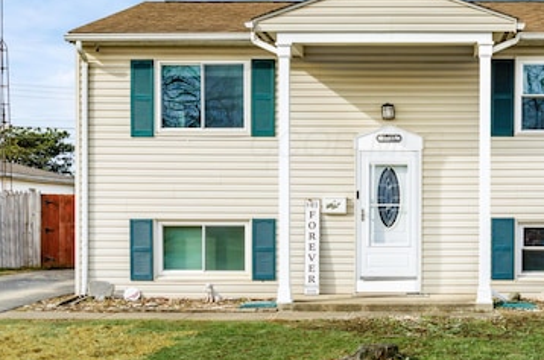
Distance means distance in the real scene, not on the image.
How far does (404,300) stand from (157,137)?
4.42 m

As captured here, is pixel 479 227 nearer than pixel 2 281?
Yes

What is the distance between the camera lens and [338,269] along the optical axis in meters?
10.0

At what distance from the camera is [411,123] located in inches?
390

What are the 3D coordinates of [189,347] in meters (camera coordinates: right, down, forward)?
(-0.85, 1.73, 7.25)

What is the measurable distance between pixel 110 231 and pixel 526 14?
7.50 m

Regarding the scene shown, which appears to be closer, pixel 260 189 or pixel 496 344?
pixel 496 344

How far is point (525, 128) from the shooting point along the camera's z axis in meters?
9.78

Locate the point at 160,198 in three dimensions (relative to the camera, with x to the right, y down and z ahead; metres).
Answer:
(-1.68, 0.27, 10.52)

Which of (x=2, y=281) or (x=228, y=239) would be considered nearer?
(x=228, y=239)

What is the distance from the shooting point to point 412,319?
27.7 feet

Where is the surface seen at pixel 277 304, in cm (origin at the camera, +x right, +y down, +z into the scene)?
(9, 172, 949)

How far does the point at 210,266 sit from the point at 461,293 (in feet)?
12.5

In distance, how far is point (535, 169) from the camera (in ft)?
31.9

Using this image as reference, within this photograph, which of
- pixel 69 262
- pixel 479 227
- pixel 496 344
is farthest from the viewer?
pixel 69 262

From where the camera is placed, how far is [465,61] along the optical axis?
385 inches

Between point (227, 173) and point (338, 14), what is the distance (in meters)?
2.97

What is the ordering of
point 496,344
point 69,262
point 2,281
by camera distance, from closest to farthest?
point 496,344
point 2,281
point 69,262

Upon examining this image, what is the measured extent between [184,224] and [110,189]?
4.08ft

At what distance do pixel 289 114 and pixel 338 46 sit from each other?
138 cm

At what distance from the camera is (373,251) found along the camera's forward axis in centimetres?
999

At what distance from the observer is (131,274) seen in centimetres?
1048

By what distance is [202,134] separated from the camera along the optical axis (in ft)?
34.0
